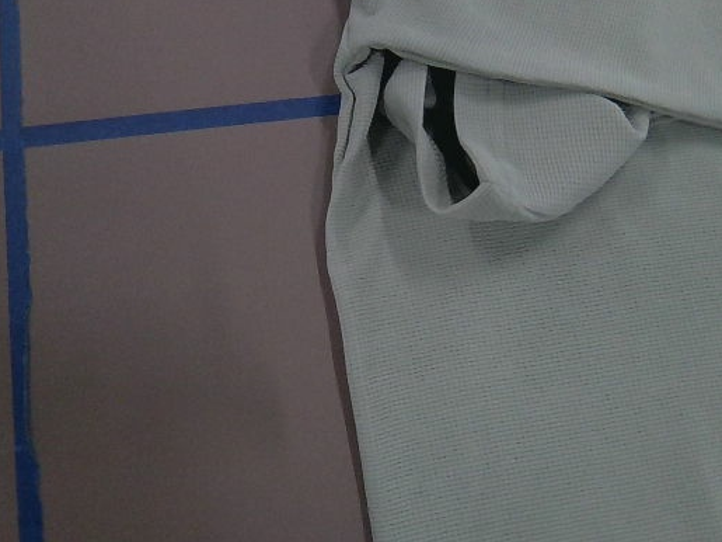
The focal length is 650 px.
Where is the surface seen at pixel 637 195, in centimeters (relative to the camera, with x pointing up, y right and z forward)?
(3.5, 12.8, 30.3)

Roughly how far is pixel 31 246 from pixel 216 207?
0.082 meters

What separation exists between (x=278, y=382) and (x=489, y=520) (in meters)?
0.106

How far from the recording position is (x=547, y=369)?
11.22 inches

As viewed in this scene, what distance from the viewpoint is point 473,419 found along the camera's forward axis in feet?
0.914

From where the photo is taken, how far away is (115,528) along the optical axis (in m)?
0.265

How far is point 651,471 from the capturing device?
279 millimetres

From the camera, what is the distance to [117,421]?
27.3 centimetres

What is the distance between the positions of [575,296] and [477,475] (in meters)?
0.090

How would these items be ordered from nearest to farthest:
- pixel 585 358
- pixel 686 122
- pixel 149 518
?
1. pixel 149 518
2. pixel 585 358
3. pixel 686 122

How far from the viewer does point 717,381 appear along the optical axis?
11.35 inches

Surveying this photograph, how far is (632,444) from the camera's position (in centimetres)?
28.1

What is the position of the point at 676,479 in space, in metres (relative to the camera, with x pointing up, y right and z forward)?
(-0.089, 0.135, 0.279)

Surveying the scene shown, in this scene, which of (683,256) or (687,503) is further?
(683,256)

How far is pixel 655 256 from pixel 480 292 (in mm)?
83

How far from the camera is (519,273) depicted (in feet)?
0.961

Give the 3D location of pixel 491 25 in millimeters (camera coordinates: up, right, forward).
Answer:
(117, 62, 312)

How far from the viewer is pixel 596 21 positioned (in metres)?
0.317

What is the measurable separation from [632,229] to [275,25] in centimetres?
19.2

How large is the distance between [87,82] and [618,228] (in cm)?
25.3

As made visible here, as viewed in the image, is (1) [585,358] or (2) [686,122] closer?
(1) [585,358]

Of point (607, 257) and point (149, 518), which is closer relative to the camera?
point (149, 518)

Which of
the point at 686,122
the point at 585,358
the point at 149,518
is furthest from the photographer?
the point at 686,122
